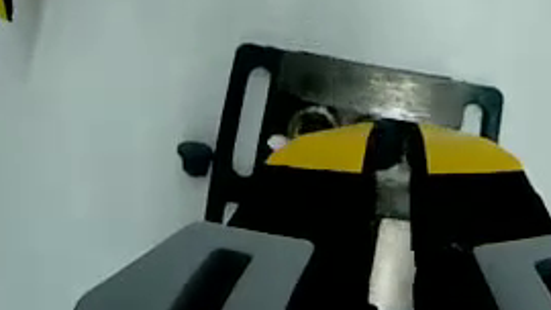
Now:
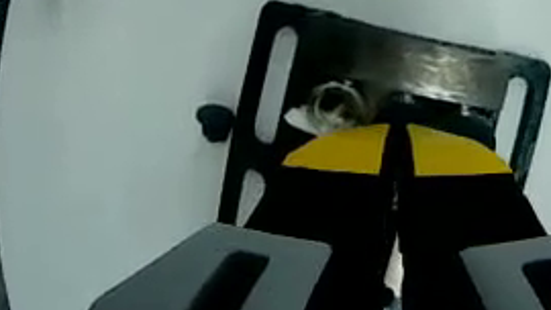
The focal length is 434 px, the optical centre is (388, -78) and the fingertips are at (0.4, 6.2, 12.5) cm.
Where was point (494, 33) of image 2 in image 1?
[451, 62]
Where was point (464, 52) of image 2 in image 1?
[425, 78]
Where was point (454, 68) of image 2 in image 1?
[417, 92]
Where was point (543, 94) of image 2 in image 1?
[497, 120]
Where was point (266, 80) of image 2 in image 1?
[242, 117]
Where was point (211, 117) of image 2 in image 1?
[190, 151]
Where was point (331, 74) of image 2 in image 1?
[307, 101]
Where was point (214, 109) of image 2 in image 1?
[193, 145]
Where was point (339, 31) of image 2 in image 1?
[310, 66]
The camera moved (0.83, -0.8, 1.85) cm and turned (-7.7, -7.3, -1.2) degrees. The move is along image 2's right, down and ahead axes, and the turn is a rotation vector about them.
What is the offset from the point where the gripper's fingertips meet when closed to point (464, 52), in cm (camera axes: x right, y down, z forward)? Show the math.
Same point in image 1: (425, 78)
Lens distortion: small
Without the rotation = (425, 78) rotated by (7.7, 7.3, 1.2) degrees = (477, 18)
Disparity in y = 18 - 52 = -34 px
Pixels from centre = 18 - (-78) = 96 px
Depth = (focal length · move down - pixels from centre · move ahead) / disparity = (434 · (-0.8) - 96 · 1.85) / (-34) = (-347.2 - 177.6) / (-34) = -524.8 / (-34) = 15.4 cm
Right of the camera ≈ 2.8 cm
Down from the camera ≈ 4.8 cm
Offset = (right, down, depth) - fingertips = (2.8, 4.8, 15.4) - (0.4, 6.2, 12.5) = (2.4, -1.4, 2.9) cm
If I closed now, would that point be between the fingertips? no
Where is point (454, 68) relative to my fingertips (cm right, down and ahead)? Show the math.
Same point in image 1: (417, 92)
Lens distortion: too large to triangulate
Depth ≈ 14.9 cm
Right of the camera ≈ 2.4 cm
Down from the camera ≈ 5.3 cm
Offset = (right, down, depth) - fingertips = (2.4, 5.3, 14.9) - (0.4, 6.2, 12.5) = (2.0, -0.9, 2.4) cm
If I closed now, would that point be between the fingertips? no
